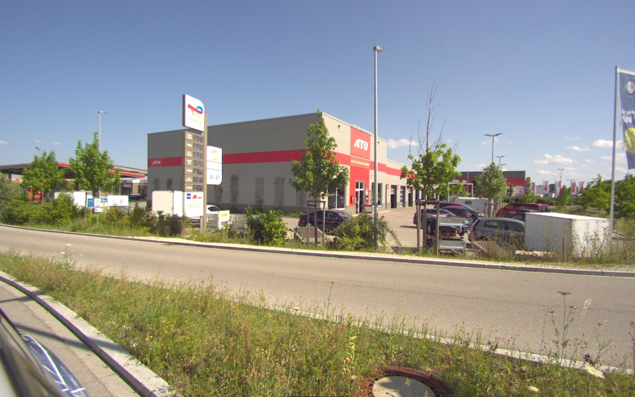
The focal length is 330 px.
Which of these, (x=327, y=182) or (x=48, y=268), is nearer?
(x=48, y=268)

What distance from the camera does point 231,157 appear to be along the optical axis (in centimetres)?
3408

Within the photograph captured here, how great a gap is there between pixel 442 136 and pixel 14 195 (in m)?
31.8

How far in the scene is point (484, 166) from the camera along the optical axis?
33313 millimetres

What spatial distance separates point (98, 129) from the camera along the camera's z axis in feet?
75.4

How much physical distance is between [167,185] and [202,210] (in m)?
26.2

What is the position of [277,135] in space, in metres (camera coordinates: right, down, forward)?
(-3.29, -5.65, 30.96)

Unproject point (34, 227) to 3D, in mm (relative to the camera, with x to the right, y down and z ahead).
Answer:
(-16666, 1751, 19807)

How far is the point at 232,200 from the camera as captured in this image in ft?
111

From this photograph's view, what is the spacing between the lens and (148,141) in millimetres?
41251

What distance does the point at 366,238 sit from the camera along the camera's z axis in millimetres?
13086

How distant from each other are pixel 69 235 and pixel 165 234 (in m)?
4.63

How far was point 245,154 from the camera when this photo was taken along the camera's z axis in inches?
1303

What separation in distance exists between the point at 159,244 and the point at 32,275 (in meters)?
6.45

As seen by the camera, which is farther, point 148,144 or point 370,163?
point 148,144

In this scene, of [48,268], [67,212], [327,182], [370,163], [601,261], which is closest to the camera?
[48,268]

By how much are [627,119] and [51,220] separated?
30315 millimetres

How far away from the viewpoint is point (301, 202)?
29.6 metres

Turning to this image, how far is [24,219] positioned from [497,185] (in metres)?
35.0

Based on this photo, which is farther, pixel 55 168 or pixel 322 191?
pixel 55 168

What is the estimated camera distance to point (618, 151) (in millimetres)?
13379

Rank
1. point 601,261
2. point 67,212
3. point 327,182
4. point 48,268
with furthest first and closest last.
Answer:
point 67,212 > point 327,182 > point 601,261 > point 48,268

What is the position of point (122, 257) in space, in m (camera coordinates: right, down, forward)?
(-5.43, 1.68, 9.44)
